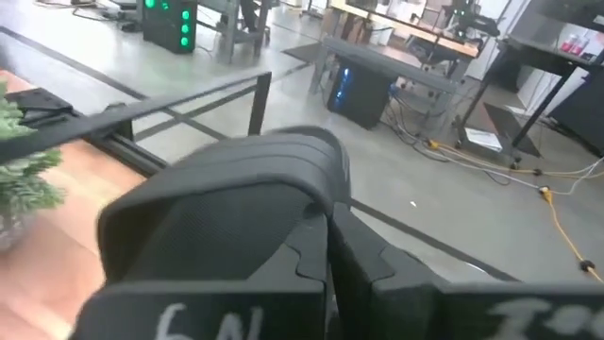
> Verify: the surface at (452,247) has smaller depth from the camera than the surface at (109,42). Answer yes or no.
Yes
> From this vantage point, how far off is the surface at (84,54)? Answer in a sentence.
The z-distance from the camera to the surface at (84,54) is 8 feet.
> Need the camera-distance difference: the surface at (475,177) minus the surface at (29,291). Answer in a sentence.
The extra depth of the surface at (475,177) over the surface at (29,291) is 8 feet.
> Kindly provide the distance between the surface at (84,54) and the surface at (531,178). Answer in a sentence.
The vector from the surface at (84,54) to the surface at (531,178) has a length of 13 feet.
